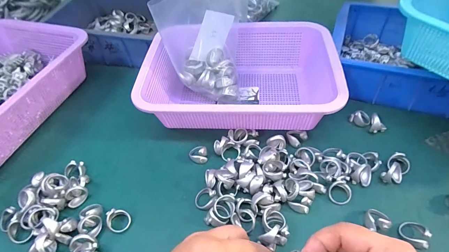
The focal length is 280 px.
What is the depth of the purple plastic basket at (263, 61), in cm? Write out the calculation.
Opposite edges: (131, 91), (349, 92)
Real size ≈ 32.0 cm
Size in the image = √((349 - 131)² + (92 - 91)²) = 218 px
Depth = focal length × real size / size in the image = 280 × 32.0 / 218 = 41.1 cm
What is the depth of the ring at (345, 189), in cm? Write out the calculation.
Opposite edges: (339, 180), (339, 205)
Real size ≈ 2.8 cm
Size in the image = 205 - 180 = 25 px
Depth = focal length × real size / size in the image = 280 × 2.8 / 25 = 31.4 cm
